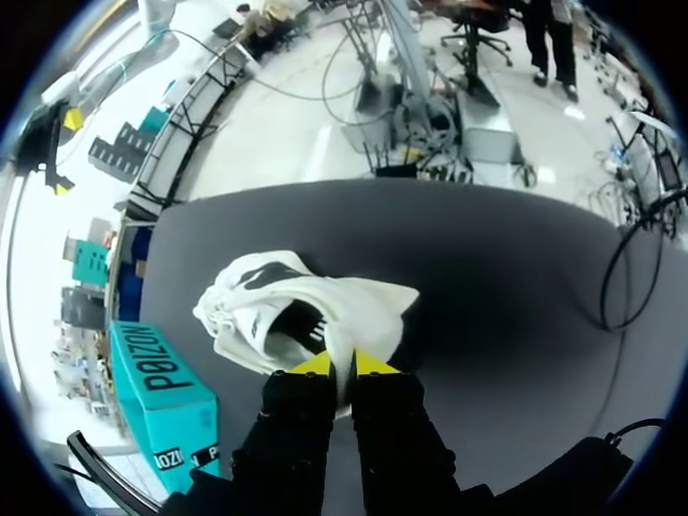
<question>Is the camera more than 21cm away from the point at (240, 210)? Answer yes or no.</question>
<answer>Yes.</answer>
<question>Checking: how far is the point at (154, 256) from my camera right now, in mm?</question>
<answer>579mm.</answer>
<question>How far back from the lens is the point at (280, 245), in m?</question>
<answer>0.322m.</answer>
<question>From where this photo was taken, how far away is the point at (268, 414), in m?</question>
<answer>0.064m.</answer>
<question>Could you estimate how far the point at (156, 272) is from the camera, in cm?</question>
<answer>54.1cm.</answer>
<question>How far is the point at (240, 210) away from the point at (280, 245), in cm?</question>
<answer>14.0cm.</answer>
